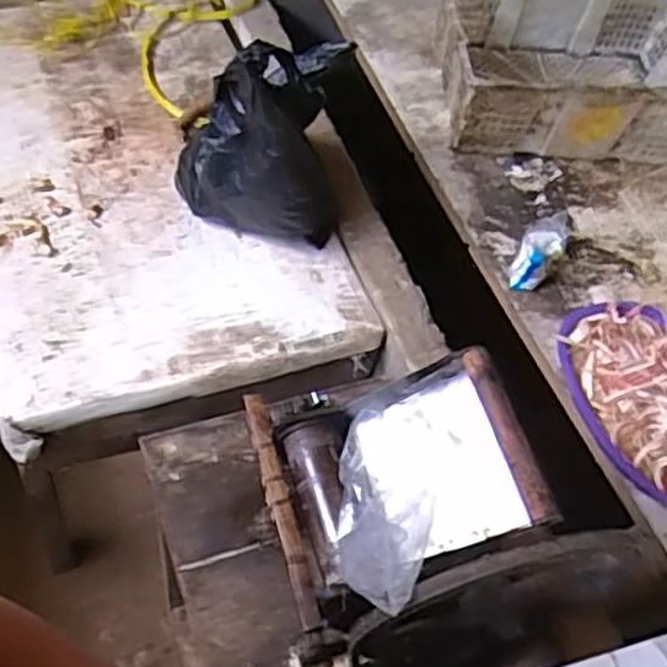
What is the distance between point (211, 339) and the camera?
3.612 ft

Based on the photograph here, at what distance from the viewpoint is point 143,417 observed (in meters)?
1.078

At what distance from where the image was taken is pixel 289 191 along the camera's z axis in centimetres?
112.1

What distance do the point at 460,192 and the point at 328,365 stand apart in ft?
1.265

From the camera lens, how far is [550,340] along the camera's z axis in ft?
3.686

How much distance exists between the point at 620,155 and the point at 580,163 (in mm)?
77

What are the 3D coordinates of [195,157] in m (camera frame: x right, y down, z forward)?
(-0.212, -0.268, 1.202)

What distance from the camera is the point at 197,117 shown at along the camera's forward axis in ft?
4.409

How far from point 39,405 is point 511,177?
837mm

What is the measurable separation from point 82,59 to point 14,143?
25.9cm

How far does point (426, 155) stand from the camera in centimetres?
133.8

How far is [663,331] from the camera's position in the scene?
43.29 inches

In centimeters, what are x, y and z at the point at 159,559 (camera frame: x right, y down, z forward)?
(-33.1, 42.8, 147.6)

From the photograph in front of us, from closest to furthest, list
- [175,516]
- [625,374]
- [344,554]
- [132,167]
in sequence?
[344,554], [175,516], [625,374], [132,167]

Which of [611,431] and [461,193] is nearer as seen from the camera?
[611,431]

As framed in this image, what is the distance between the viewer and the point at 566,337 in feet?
3.541

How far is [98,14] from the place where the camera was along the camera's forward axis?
1506 mm

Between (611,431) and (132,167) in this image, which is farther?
(132,167)

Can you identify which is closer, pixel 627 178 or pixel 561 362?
pixel 561 362

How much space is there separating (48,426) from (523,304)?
697mm

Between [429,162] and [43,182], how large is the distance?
24.78 inches

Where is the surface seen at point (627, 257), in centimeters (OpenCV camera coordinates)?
(46.3, -12.0, 128.0)

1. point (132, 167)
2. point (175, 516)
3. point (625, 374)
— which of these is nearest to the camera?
point (175, 516)
